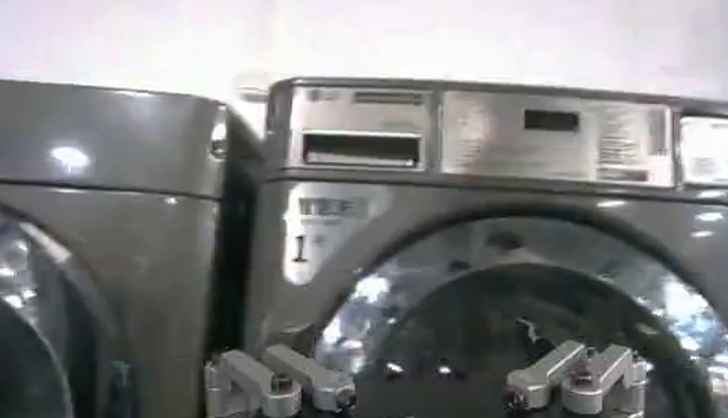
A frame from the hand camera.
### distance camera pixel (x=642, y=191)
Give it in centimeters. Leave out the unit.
54.0

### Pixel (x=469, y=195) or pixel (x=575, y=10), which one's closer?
pixel (x=469, y=195)

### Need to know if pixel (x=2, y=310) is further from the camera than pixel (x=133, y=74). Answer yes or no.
no

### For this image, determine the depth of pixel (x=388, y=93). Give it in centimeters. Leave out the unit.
57.7

